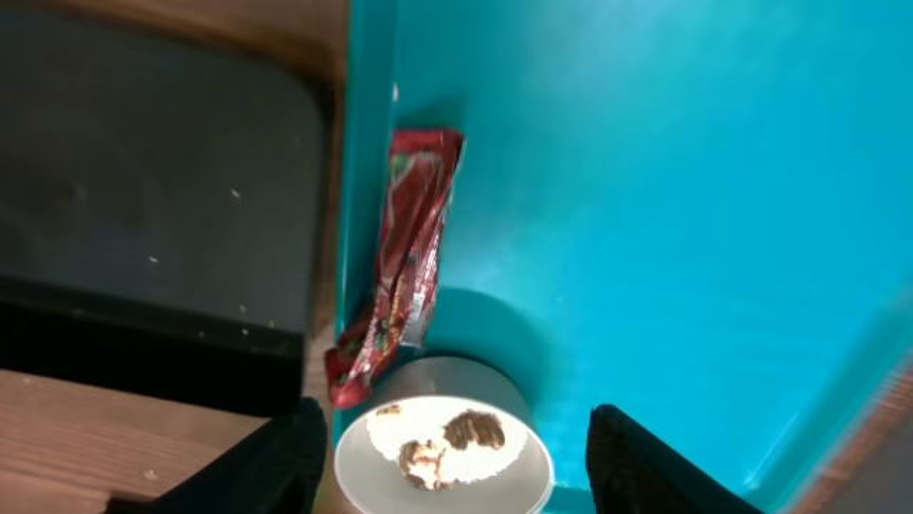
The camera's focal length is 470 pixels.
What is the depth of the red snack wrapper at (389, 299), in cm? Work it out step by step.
Real span ≈ 13.5 cm
Edges: (357, 403), (442, 130)
Apparent span = √((442 − 357)² + (403 − 130)²) = 286 px
Distance = focal length × real span / apparent span = 470 × 13.5 / 286 = 22.2 cm
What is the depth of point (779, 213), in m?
0.226
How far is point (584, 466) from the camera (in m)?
0.316
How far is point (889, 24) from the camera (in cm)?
18.6
